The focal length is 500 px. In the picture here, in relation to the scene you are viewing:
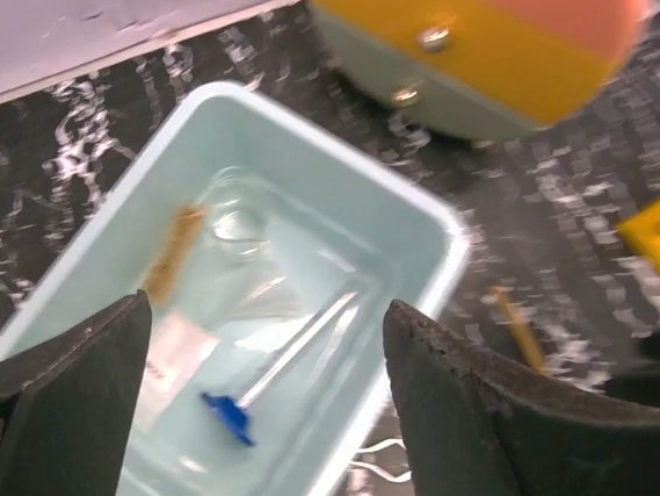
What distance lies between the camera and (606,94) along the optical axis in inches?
21.00

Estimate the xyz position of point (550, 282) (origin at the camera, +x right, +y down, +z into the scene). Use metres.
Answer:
(0.197, 0.031, 0.478)

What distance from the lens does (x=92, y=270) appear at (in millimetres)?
317

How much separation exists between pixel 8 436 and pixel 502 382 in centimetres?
7.8

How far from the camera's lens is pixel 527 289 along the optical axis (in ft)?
1.554

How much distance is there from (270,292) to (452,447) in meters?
0.355

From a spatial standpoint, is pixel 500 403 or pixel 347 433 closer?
pixel 500 403

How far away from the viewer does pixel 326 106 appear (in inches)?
19.71

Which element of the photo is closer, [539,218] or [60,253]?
[60,253]

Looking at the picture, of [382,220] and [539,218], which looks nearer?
[382,220]

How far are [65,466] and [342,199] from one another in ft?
1.008

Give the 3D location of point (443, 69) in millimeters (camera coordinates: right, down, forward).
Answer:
(88, -140, 405)

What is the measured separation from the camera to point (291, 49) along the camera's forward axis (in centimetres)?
51.4

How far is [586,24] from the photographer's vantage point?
1.046 ft

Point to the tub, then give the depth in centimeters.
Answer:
(439,231), 33.2 centimeters

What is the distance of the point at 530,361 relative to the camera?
0.458 meters

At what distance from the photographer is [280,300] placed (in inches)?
17.44

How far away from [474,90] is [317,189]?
0.148m
